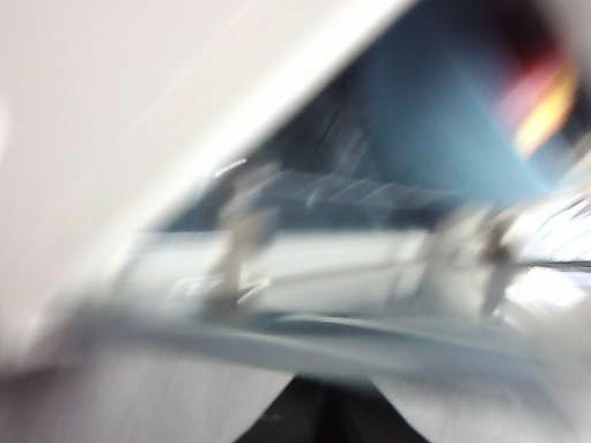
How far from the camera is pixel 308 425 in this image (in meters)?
0.09

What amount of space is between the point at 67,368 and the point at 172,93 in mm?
130

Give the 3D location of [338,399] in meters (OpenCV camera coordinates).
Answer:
(0.008, 0.034, 0.099)

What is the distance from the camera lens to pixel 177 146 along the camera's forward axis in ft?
0.38

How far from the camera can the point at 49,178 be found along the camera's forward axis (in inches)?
5.65

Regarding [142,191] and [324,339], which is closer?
[142,191]

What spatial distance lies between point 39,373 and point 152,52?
0.13 m

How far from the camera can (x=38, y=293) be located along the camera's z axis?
0.15 metres

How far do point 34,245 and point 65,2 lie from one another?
0.07m

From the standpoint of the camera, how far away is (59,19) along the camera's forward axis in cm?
15.0

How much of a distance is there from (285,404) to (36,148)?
0.10 metres

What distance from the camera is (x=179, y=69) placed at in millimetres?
114

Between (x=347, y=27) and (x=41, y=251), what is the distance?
101mm

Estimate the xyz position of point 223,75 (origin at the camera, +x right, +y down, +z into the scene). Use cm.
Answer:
(-1.4, -2.9, 10.5)

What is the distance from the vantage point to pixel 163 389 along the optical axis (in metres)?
0.22

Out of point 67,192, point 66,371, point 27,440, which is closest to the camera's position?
point 67,192

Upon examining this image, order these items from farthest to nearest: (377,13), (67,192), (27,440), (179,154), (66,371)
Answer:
1. (66,371)
2. (27,440)
3. (67,192)
4. (179,154)
5. (377,13)

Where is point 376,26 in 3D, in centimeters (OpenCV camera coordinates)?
(1.4, -3.5, 9.3)

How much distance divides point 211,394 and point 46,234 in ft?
0.41

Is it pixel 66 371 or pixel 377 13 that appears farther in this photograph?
pixel 66 371

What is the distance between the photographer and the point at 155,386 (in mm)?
221

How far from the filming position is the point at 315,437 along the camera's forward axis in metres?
0.09

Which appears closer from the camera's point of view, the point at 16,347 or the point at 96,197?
the point at 96,197
